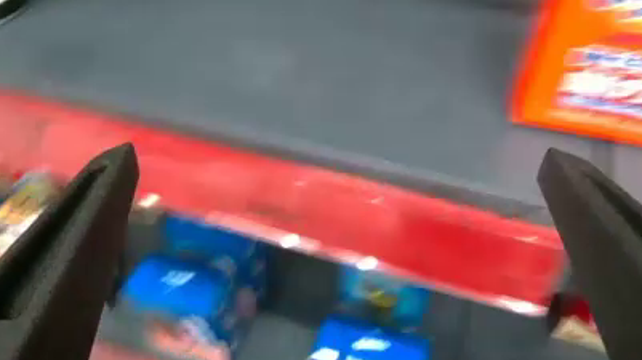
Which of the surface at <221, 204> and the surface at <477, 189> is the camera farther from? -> the surface at <221, 204>
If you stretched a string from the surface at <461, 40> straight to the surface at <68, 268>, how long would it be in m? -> about 0.254 metres
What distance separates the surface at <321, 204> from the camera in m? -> about 0.241 metres
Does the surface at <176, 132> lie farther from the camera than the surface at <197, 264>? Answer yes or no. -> no
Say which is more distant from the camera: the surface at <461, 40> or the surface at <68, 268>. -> the surface at <461, 40>
